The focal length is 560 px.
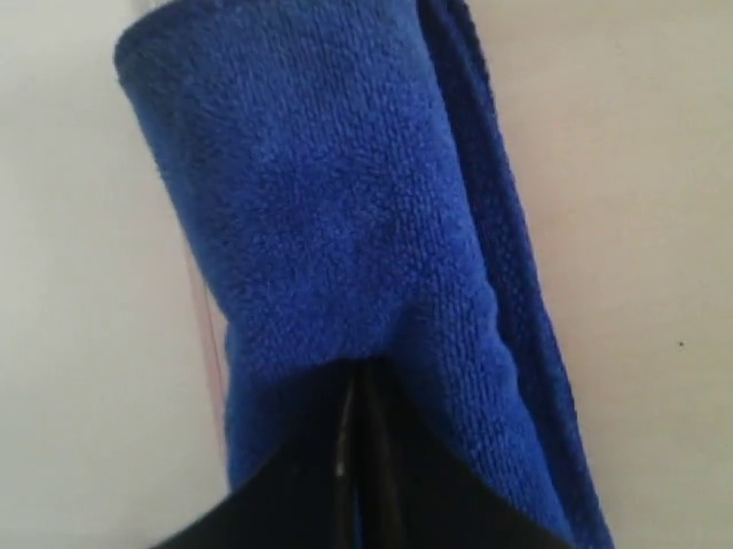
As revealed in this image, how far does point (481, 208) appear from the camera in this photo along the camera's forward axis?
12.4 centimetres

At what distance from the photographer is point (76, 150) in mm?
164

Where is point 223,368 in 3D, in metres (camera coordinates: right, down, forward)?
(-0.039, 0.033, 0.159)

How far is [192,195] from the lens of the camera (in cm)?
11.2

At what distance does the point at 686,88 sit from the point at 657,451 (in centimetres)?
8.4

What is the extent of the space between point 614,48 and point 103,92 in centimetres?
13.4

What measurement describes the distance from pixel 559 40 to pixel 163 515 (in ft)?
0.554

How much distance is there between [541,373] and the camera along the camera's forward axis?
0.126 metres

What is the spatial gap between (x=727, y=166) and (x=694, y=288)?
0.092 ft

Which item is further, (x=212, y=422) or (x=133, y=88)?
(x=212, y=422)

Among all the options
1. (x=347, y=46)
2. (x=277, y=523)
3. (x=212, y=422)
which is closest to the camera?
(x=277, y=523)

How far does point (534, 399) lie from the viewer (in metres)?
0.126

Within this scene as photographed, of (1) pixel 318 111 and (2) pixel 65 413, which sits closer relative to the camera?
(1) pixel 318 111

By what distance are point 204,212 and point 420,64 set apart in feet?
0.168

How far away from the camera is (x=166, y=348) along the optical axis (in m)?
0.163

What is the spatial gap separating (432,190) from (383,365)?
0.119ft

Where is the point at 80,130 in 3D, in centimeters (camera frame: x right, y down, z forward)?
(-8.1, -3.4, 16.3)

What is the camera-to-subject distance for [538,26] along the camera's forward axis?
0.133m

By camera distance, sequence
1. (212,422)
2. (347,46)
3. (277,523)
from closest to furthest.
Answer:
(277,523)
(347,46)
(212,422)

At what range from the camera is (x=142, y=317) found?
16.4 centimetres

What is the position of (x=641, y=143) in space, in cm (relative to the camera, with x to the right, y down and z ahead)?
(6.3, -2.4, 13.0)

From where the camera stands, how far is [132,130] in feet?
0.522

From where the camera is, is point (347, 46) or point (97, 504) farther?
point (97, 504)
